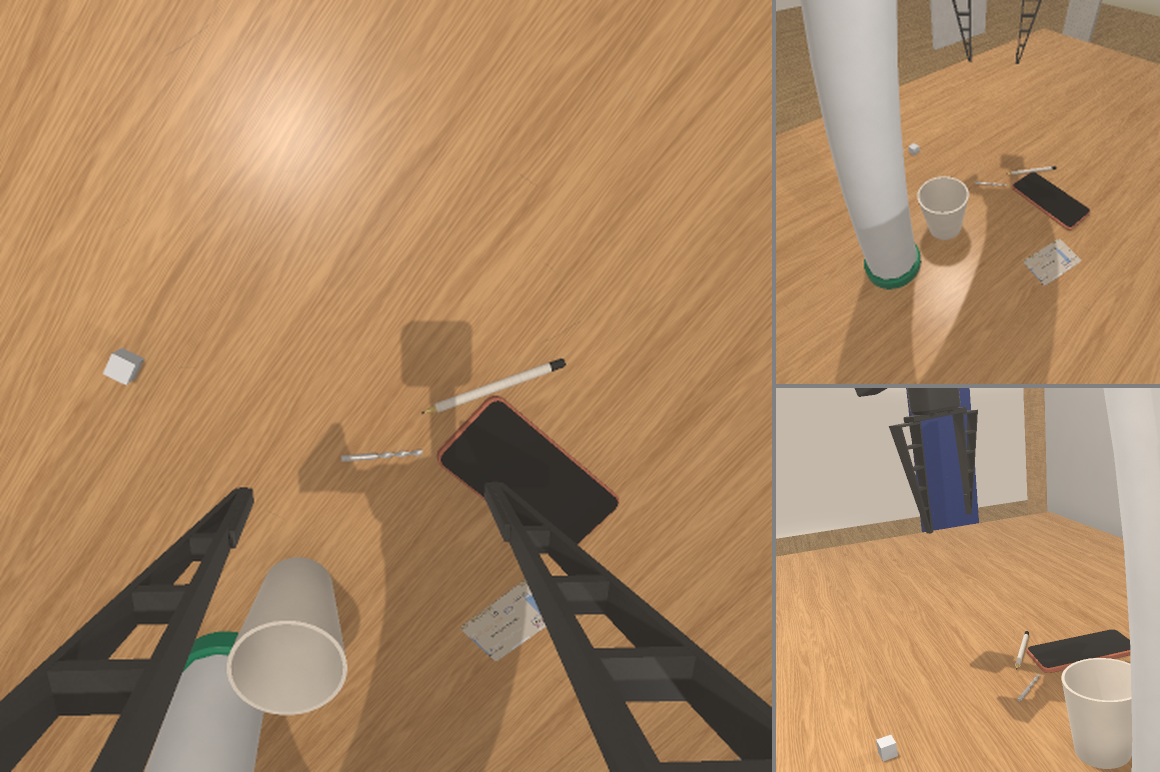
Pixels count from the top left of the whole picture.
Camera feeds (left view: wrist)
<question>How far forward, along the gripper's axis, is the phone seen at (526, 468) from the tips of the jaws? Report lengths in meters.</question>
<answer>0.216 m.</answer>
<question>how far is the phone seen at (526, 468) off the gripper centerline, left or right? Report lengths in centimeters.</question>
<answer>12.8 cm right.</answer>
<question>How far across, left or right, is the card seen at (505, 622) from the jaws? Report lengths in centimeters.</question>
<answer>12.6 cm right.</answer>
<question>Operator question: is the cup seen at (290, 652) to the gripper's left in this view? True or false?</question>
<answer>True.</answer>
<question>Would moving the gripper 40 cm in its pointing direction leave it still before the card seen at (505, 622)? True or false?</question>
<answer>False.</answer>
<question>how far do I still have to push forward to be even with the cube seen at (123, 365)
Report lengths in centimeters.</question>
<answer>19.6 cm.</answer>
